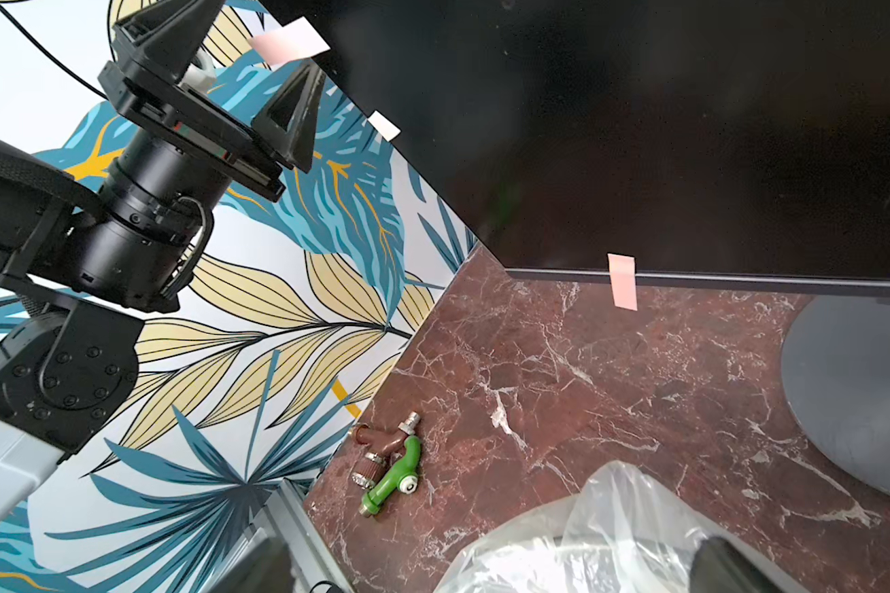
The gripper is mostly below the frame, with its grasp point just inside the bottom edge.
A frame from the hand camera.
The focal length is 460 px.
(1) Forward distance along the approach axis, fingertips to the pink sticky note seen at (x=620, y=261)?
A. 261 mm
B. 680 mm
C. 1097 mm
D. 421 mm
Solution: A
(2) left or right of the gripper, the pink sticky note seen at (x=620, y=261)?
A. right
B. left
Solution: A
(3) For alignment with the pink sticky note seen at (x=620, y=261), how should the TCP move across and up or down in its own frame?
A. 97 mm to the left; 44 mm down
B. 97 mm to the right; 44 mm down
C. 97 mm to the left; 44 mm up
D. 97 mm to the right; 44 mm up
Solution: B
